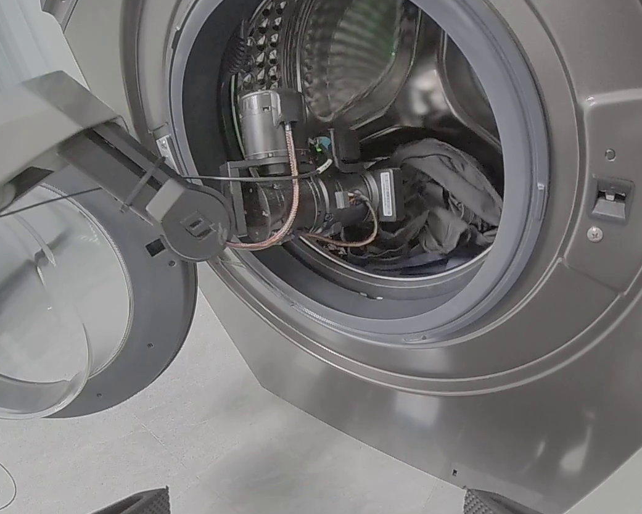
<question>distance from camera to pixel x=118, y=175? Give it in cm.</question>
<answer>20.9 cm</answer>
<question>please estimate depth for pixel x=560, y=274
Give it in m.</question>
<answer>0.166 m</answer>
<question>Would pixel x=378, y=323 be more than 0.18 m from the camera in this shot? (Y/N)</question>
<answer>Y</answer>
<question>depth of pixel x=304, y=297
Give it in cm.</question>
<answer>35.5 cm</answer>
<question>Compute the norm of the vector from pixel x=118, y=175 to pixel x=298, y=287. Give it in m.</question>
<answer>0.216 m</answer>
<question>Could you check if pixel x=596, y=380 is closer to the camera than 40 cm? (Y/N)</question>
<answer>Y</answer>
